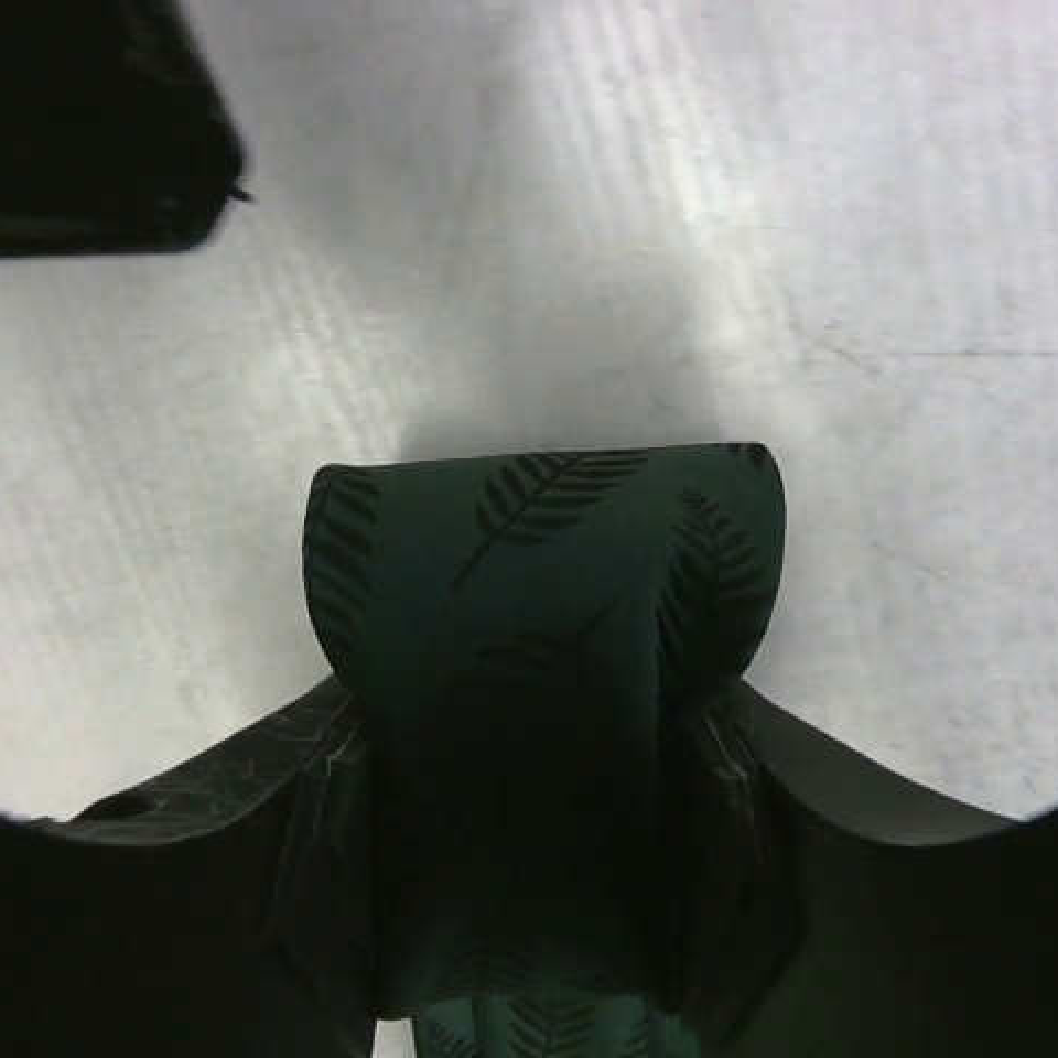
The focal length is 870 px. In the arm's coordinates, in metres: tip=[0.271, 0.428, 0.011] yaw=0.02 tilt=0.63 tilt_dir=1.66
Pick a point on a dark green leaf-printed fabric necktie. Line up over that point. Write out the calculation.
Dark green leaf-printed fabric necktie: pixel (530, 611)
Spot straight below the gripper: (520, 635)
Gap right in the picture ≈ 0.003 m
Gap up in the picture ≈ 0.018 m
Picture right, in the arm's axes = (cos(yaw), sin(yaw)) = (cos(0.02), sin(0.02)) = (1.000, 0.020)
Picture up, in the arm's axes = (-sin(yaw), cos(yaw)) = (-0.020, 1.000)
Move = gap right * picture right + gap up * picture up = 0.003 * (1.000, 0.020) + 0.018 * (-0.020, 1.000) = (0.003, 0.018) m
Target = tip + move = (0.271, 0.428) + (0.003, 0.018) = (0.274, 0.446) m
Length of the move = sqrt(0.003^2 + 0.018^2) = 0.018 m
Lined up to begin with (within 0.02 m)? 0.018 < 0.02, so yes
